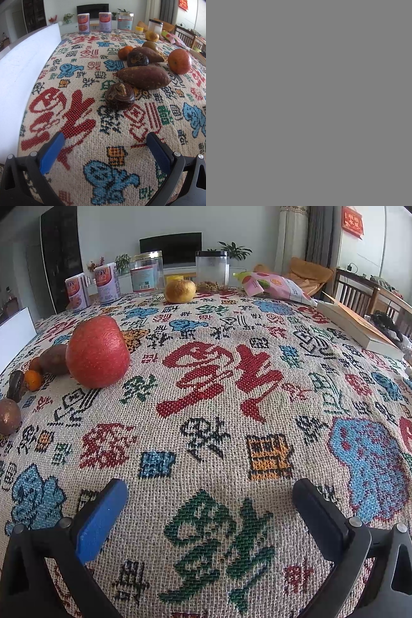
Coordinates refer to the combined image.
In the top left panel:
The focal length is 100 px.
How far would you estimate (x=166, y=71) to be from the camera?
198 mm

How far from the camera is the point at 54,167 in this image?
86 mm

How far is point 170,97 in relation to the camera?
0.483 ft

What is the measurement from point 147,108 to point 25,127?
0.193 m

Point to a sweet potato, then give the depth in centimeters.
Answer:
(143, 77), 13.6 centimeters

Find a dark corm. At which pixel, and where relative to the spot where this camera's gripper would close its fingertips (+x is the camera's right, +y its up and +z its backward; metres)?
(120,98), offset (0.019, 0.043, 0.010)

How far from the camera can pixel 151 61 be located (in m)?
0.202

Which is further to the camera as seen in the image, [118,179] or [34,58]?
[34,58]

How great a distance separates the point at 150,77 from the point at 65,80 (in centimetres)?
15.1

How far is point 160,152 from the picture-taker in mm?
70

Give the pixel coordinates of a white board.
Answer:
(14, 79)

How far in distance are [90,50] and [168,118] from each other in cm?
26.4

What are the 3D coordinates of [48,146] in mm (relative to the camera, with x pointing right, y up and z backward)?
(-51, -40, -74)

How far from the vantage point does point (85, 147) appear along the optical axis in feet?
0.342

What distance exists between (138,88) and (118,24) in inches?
18.74

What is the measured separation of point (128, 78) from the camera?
152mm

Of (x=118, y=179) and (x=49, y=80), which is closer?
(x=118, y=179)

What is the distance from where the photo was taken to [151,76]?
13.1 centimetres

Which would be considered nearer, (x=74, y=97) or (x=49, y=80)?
(x=74, y=97)

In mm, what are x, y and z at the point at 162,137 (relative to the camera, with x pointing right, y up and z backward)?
(79, -45, -106)

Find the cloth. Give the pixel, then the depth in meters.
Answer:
[81, 120], 0.126 meters
